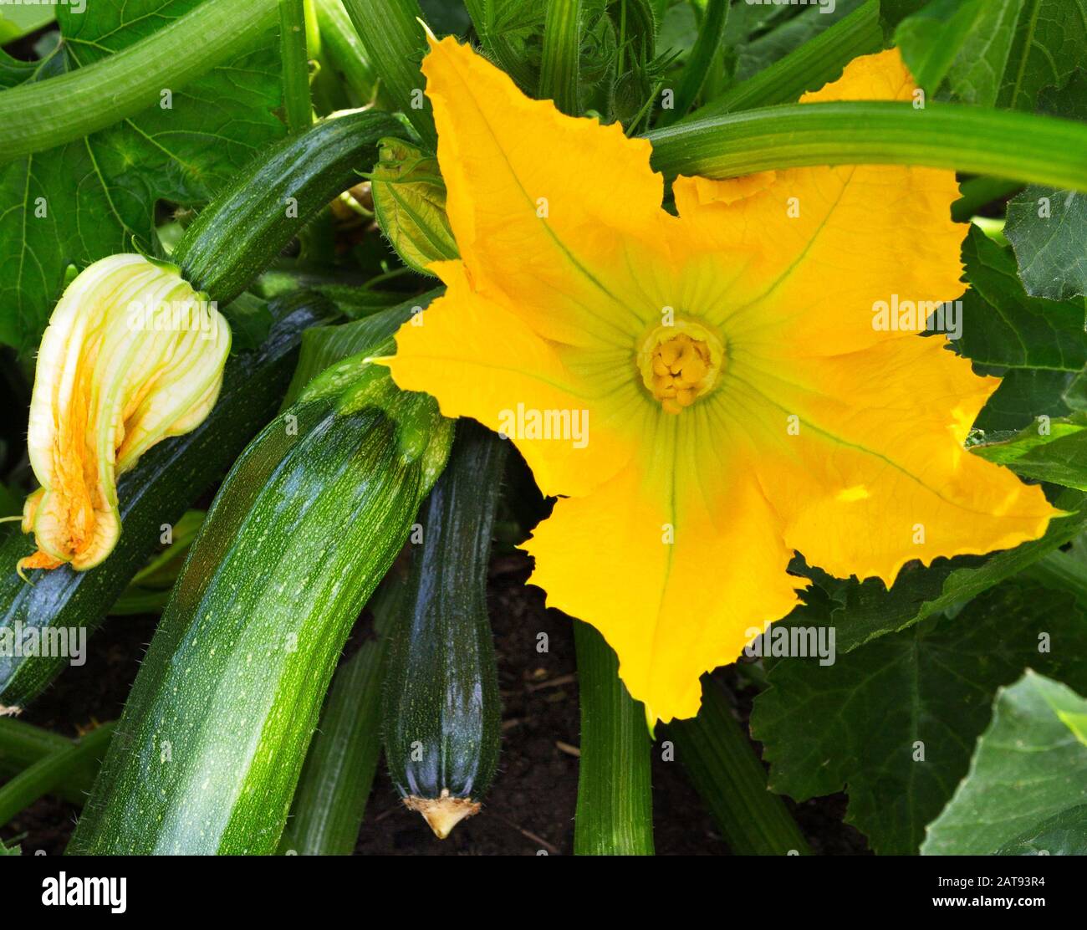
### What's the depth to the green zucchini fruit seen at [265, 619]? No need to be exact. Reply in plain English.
It's 0.47 m away.

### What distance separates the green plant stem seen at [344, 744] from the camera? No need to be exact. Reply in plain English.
0.58 m, roughly.

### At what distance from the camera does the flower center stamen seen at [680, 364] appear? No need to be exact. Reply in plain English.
0.48 m, roughly.

